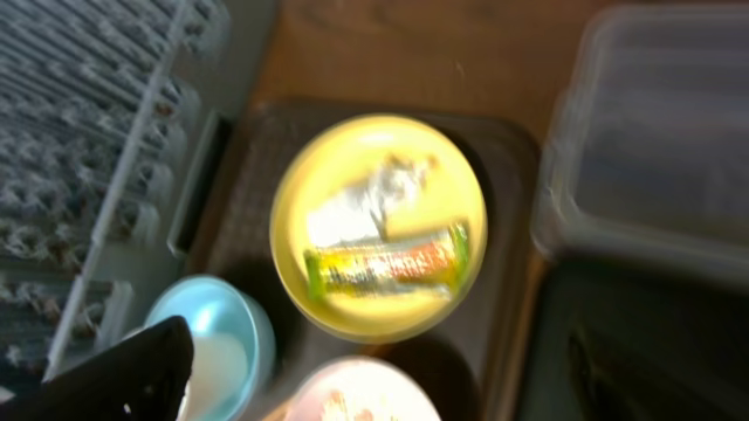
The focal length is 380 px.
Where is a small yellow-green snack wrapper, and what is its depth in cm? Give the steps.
Location: (419, 263)
Edges: (309, 287), (467, 258)
Span in pixels = √((467 - 309)² + (287 - 258)²) = 161 px
Actual span ≈ 13.5 cm
Depth = focal length · actual span / span in pixels = 380 · 13.5 / 161 = 31.9 cm
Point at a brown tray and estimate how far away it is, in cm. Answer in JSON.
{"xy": [453, 358], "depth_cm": 28.9}
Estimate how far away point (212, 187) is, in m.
0.40
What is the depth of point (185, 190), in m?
0.37
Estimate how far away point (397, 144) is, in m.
0.34
